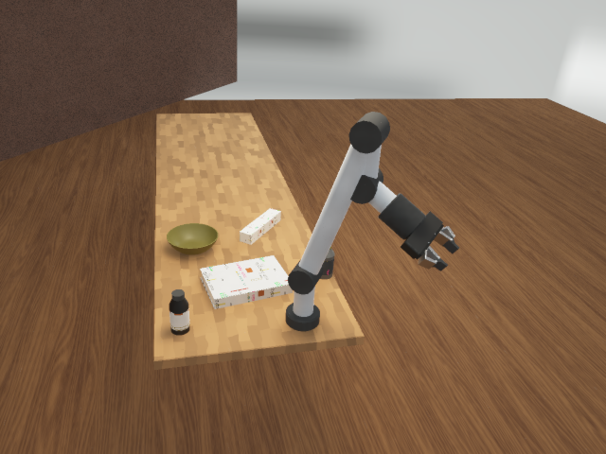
### Which is closest to the camera between the book @ (244, 281) and the bottle @ (179, 313)?
bottle

### how far the box @ (259, 226) from the bottle @ (179, 313)
Use metres.
0.53

### What depth would a depth sensor at the camera report for pixel (486, 412) in metres?
2.01

### Depth to the bowl @ (192, 237), please. Use metres.
1.67

### Which is nearer in depth, the box @ (259, 226) or pixel (520, 405)?
box @ (259, 226)

### Find the distance between pixel (397, 283) and the camera. Use metres.
2.75

